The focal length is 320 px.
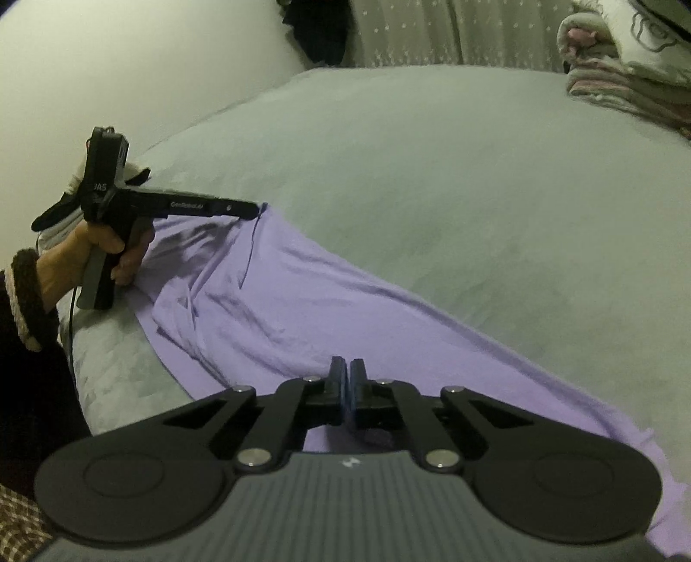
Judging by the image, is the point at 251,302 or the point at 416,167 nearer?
the point at 251,302

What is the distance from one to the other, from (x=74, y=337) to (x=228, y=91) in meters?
2.126

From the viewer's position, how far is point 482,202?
27.3cm

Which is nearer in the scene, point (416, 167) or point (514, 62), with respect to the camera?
point (416, 167)

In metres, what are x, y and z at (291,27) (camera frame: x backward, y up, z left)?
(-1.949, 2.097, 0.454)

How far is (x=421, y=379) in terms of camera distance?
0.512 feet

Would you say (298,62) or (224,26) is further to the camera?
(298,62)

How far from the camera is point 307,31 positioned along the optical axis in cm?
188.1

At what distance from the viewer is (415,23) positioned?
5.628 feet

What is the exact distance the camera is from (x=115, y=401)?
186 mm

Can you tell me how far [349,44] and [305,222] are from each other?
259.5cm

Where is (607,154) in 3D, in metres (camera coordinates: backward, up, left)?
(-0.312, 0.186, -0.363)

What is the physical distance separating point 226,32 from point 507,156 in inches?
88.63

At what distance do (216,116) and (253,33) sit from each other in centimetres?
129.3

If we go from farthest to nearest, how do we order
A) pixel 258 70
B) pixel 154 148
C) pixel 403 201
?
1. pixel 258 70
2. pixel 154 148
3. pixel 403 201

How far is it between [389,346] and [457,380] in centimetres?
4.3

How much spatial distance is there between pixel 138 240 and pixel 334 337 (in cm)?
23.7

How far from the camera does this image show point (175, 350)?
213 mm

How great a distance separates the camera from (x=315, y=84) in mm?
1145

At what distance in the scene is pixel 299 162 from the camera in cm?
44.3

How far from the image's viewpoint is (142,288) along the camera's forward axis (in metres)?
0.283

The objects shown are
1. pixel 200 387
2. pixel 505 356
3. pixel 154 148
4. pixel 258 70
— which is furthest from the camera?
pixel 258 70

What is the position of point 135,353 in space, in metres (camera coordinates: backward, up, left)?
(-0.221, -0.055, 0.176)
